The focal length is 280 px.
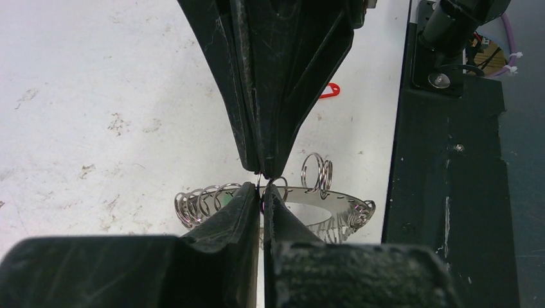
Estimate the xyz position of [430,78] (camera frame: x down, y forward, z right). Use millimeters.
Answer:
(-112, 391, 227)

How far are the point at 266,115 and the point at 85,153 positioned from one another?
32.7cm

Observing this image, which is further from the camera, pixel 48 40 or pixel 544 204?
pixel 48 40

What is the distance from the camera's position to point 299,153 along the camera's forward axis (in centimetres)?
34.5

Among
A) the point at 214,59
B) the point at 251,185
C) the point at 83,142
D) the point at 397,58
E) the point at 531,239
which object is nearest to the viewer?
the point at 214,59

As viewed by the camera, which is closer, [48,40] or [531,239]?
[531,239]

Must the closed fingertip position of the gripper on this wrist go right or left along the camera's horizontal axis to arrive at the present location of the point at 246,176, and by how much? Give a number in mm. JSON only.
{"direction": "left", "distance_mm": 24}

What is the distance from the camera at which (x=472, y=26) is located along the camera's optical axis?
0.36 m

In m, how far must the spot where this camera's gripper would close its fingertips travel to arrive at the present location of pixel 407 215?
0.23

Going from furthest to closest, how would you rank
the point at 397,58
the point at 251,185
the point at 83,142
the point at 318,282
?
the point at 397,58, the point at 83,142, the point at 251,185, the point at 318,282

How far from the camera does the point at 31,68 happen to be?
16.01 inches

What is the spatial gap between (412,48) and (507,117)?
0.16 meters

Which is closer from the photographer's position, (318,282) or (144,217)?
(318,282)

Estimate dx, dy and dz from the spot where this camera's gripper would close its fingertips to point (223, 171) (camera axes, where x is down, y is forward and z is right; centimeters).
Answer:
(-0.1, 18.4, -5.2)

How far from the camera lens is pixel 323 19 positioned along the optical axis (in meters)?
0.11

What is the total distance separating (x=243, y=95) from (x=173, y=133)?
0.27 m

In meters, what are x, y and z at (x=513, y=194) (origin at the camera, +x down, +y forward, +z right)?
(0.043, 0.321, 0.284)

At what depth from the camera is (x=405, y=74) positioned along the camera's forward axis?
1.320ft

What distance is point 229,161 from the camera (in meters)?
0.34

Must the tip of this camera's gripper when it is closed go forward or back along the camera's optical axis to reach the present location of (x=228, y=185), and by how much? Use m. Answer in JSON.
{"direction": "forward", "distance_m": 0.167}

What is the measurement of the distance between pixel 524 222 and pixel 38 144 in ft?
1.92

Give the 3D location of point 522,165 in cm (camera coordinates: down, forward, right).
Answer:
(1.0, 33.7, 30.8)

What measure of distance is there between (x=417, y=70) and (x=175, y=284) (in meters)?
0.45

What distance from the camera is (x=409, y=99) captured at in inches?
15.04

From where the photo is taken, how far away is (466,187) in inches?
12.74

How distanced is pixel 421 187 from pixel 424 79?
16.5 centimetres

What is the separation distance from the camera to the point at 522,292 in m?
0.28
